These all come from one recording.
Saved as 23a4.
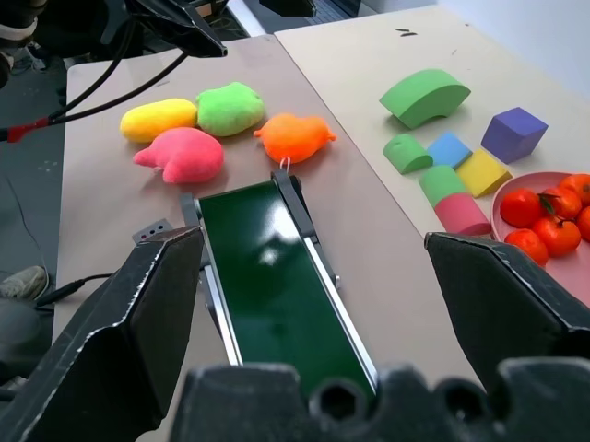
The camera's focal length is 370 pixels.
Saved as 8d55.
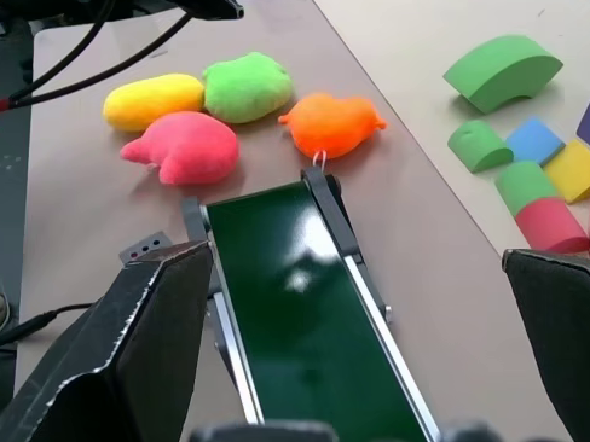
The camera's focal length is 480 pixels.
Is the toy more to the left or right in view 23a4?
left

